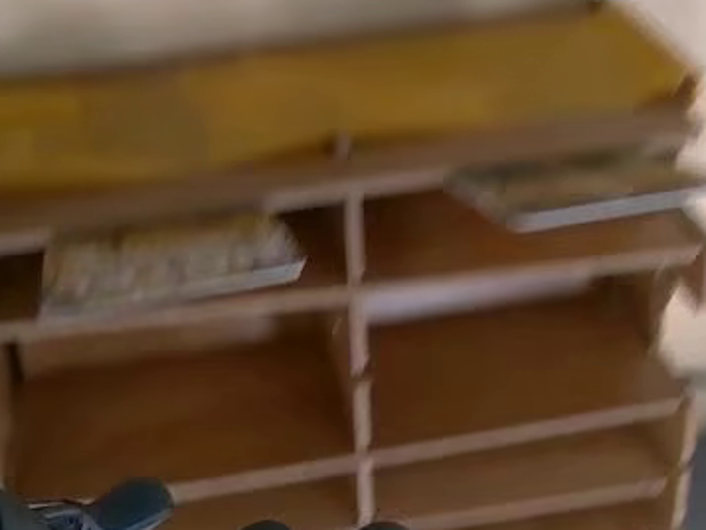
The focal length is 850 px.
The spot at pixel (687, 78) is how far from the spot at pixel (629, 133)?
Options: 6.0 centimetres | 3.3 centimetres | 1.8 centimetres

3.3 centimetres

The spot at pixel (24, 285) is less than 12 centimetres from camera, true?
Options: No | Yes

No

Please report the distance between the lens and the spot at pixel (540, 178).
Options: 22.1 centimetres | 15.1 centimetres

22.1 centimetres

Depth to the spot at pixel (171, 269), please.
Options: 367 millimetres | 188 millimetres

188 millimetres

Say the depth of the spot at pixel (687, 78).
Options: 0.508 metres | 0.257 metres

0.257 metres

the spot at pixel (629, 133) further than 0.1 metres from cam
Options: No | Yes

Yes

